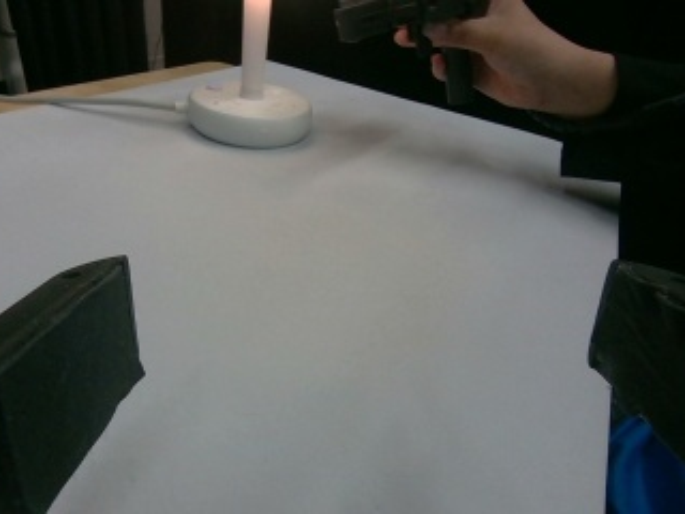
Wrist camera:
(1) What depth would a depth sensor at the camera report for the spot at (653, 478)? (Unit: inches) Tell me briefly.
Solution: I'd estimate 7.5 in.
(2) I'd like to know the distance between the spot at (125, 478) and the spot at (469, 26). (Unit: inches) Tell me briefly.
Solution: Close to 15.3 in.
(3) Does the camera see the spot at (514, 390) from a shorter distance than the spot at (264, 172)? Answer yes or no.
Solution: Yes.
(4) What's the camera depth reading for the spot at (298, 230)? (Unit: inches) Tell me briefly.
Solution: It's roughly 12.3 in from the lens.
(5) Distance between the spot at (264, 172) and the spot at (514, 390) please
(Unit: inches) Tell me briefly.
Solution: Close to 9.9 in.
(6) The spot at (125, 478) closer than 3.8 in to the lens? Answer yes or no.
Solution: No.
